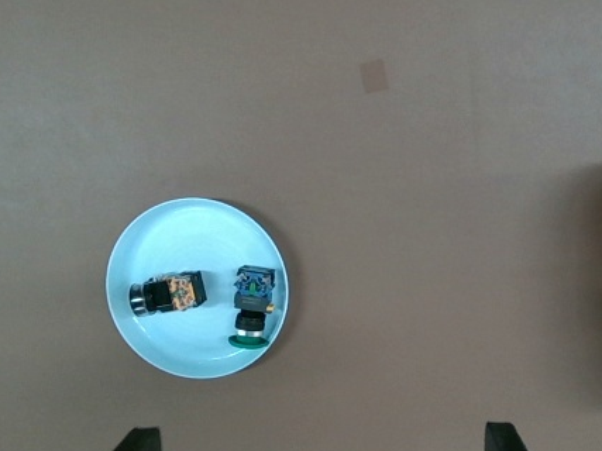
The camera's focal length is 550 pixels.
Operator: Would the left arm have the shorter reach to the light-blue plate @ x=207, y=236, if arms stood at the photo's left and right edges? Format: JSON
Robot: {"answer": "yes"}
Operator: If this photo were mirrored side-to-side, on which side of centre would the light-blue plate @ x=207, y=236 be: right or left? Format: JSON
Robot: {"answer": "right"}
